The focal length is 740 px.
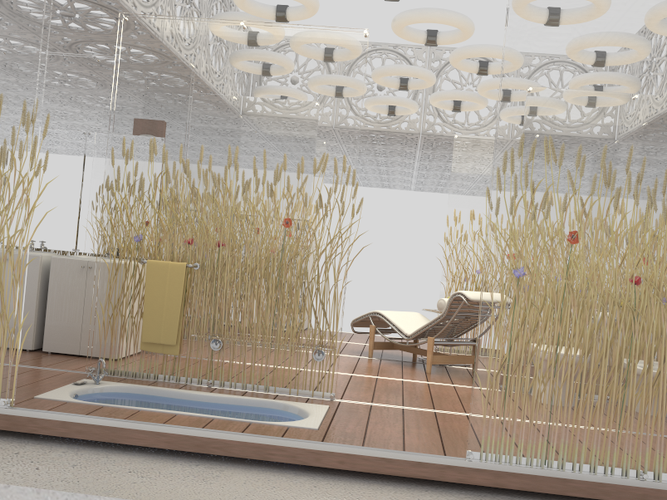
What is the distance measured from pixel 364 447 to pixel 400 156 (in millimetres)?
8771

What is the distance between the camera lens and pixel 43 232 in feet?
21.7

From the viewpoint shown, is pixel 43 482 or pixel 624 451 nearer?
pixel 43 482

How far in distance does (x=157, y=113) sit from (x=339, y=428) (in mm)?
2595

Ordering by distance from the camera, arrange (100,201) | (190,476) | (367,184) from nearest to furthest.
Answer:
(190,476) → (100,201) → (367,184)

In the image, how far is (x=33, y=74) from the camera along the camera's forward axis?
4.06 m

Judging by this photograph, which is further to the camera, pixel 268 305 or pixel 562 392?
pixel 268 305

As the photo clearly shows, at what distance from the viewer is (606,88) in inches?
149

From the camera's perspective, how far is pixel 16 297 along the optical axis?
4041mm

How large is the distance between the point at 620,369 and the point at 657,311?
0.35 metres

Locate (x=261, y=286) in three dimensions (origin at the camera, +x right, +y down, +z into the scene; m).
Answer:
(-0.51, 0.26, 5.18)

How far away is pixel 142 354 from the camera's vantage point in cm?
525

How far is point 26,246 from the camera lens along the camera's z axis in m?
4.08

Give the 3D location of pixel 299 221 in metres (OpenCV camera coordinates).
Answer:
(-0.24, -0.20, 5.17)

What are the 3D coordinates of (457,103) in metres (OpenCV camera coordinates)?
(1.55, -1.84, 9.25)

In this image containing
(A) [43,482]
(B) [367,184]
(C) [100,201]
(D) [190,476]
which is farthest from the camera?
(B) [367,184]

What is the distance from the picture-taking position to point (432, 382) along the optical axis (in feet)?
20.9

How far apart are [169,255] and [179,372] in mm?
835

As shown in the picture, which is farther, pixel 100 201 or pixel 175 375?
pixel 100 201

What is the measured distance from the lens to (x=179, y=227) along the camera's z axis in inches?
207

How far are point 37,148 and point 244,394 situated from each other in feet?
6.86

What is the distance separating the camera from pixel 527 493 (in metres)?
3.90

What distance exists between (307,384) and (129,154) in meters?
2.07
